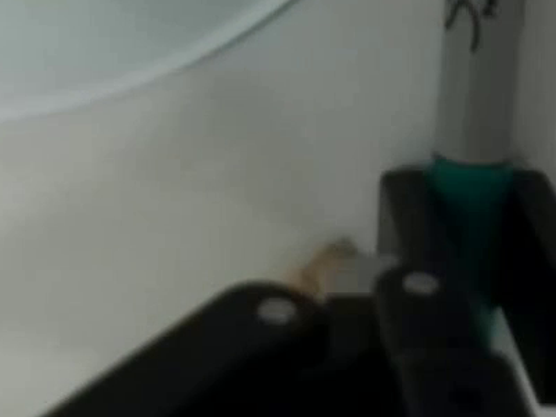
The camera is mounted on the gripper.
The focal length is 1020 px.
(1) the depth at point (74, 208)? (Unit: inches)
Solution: 7.0 inches
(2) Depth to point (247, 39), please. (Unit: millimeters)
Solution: 164 millimeters
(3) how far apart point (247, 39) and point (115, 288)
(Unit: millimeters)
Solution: 52 millimeters
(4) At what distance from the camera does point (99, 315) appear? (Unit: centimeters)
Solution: 18.7 centimeters
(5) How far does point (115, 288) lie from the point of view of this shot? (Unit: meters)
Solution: 0.184 meters
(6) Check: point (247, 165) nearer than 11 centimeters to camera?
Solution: no
